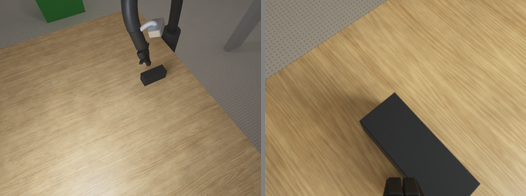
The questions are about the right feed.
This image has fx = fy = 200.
1. Which is the more faraway one, point (355, 2) or the block near (416, 150)?
point (355, 2)
2. Please report the distance between the lens and point (445, 43). Give it in inches.
9.8 inches
3. is point (490, 84) nearer to camera compared to point (289, 36)
yes
4. Please identify which of point (421, 125) and point (277, 96) is nearest the camera.
point (421, 125)
5. How much distance separates the camera from point (523, 19)? Give it in inches.
10.5 inches
6. Estimate, in the real 3D scene, the distance from the block near (416, 150) to point (445, 43). Give it in inches.
5.7 inches
